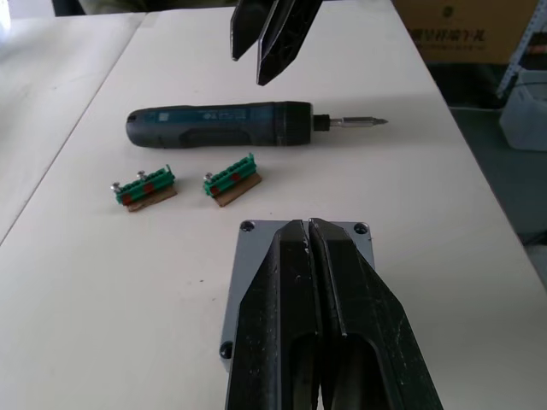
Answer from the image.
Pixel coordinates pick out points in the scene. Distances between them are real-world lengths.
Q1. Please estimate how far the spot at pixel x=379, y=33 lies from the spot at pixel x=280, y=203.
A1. About 32.7 centimeters

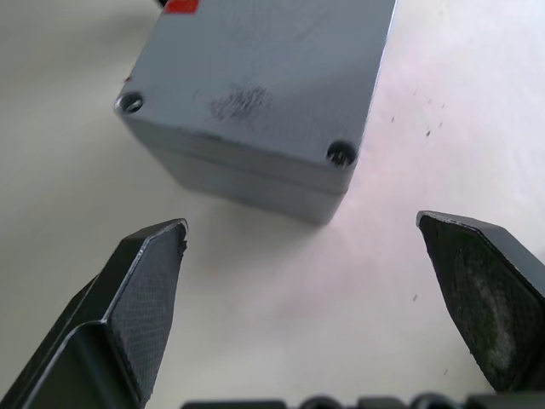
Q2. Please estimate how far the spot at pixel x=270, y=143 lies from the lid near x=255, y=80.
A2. About 2.0 centimeters

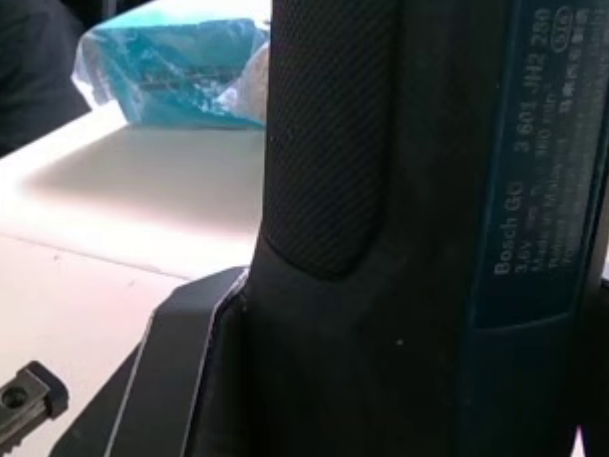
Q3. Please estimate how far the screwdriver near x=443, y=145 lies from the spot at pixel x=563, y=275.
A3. About 1.8 centimeters

